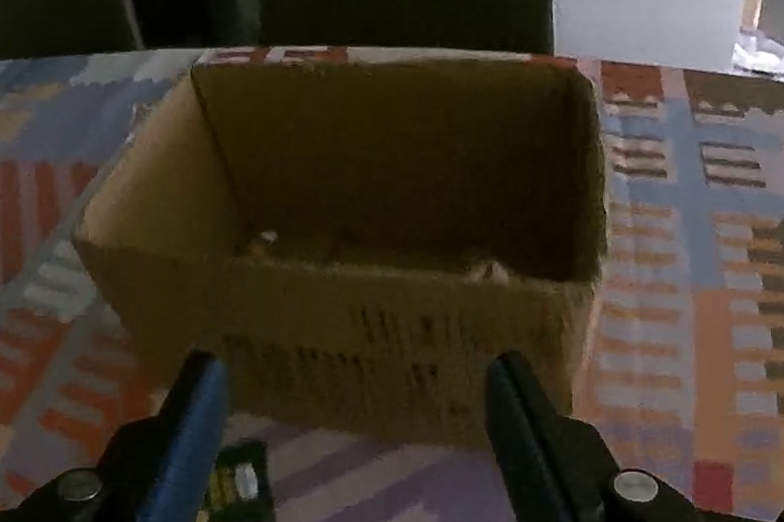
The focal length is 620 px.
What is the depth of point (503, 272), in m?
0.390
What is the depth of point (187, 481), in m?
0.083
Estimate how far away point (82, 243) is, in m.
0.265
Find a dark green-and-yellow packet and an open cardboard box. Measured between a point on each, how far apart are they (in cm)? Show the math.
Dark green-and-yellow packet: at (236, 489), depth ≈ 30.5 cm
Open cardboard box: at (337, 312), depth ≈ 24.4 cm
Gap across the image ≈ 12.5 cm
Depth gap = 30.5 - 24.4 = 6.1 cm
Straight-line distance = √(gap across the image² + depth gap²) = √(12.5² + 6.1²) = 13.9 cm
